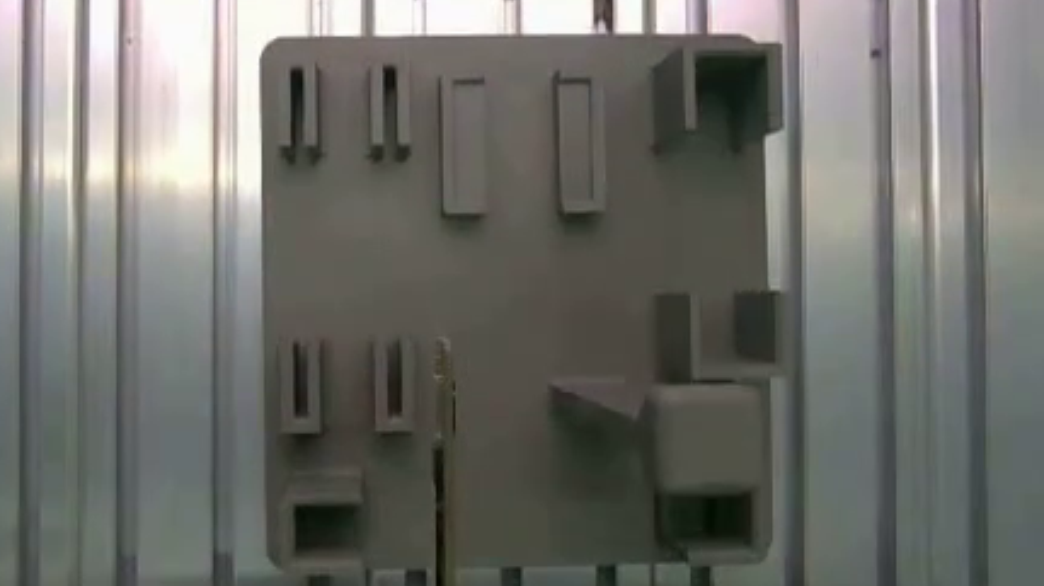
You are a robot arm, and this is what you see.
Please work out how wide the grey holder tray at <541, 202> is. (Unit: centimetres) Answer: 19.9 centimetres
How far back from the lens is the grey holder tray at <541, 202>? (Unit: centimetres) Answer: 39.2 centimetres
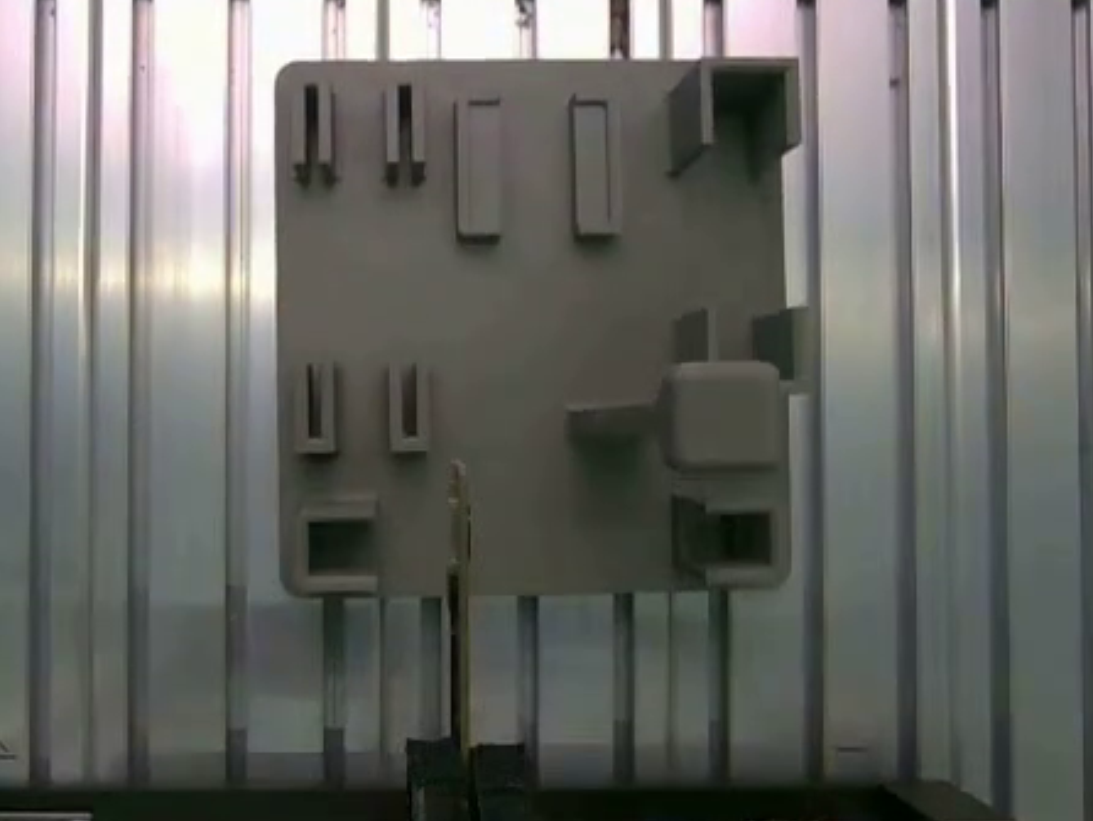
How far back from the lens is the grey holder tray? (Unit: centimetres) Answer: 39.3 centimetres
